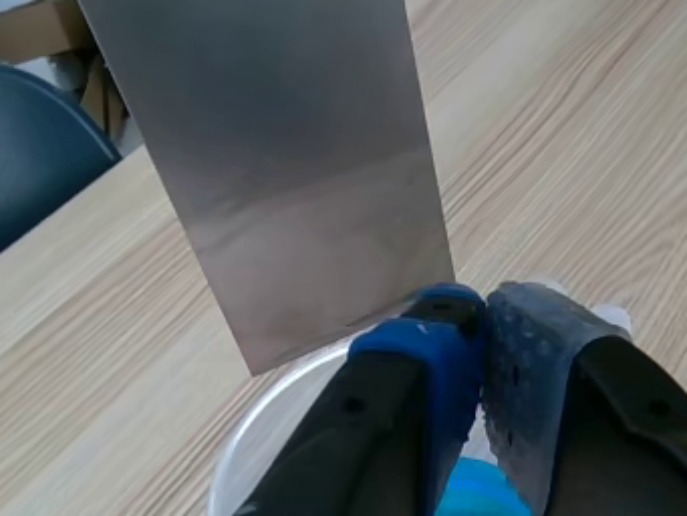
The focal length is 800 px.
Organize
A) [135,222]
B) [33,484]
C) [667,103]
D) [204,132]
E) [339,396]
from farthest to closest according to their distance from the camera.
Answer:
[135,222], [667,103], [33,484], [204,132], [339,396]

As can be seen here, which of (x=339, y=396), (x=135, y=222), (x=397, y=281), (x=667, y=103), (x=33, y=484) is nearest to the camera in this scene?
(x=339, y=396)

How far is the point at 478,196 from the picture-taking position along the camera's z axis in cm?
39.4

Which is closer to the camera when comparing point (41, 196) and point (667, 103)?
point (667, 103)

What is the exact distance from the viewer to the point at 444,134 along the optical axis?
17.35 inches

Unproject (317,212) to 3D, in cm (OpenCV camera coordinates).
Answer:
(-0.4, -0.7, 13.5)

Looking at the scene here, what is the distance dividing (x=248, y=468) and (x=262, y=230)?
0.298 feet

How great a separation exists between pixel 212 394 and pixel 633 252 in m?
0.192

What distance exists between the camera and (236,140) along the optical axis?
12.4 centimetres

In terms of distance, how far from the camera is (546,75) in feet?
1.511

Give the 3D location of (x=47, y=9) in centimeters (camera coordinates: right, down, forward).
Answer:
(-65.6, -55.2, 187.3)

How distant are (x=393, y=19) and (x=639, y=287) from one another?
232mm

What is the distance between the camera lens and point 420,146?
138mm

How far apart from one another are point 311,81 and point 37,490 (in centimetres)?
26.4

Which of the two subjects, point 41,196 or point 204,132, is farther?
point 41,196

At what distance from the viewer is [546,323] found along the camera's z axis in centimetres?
10.9

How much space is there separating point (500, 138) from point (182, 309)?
0.617 feet

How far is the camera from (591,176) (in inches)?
15.05

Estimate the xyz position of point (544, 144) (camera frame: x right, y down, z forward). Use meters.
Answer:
(0.105, -0.059, 0.411)

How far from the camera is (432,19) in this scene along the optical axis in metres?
0.547

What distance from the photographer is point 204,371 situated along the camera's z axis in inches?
13.81

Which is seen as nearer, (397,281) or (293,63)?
(293,63)

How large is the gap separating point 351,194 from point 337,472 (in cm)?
6.6
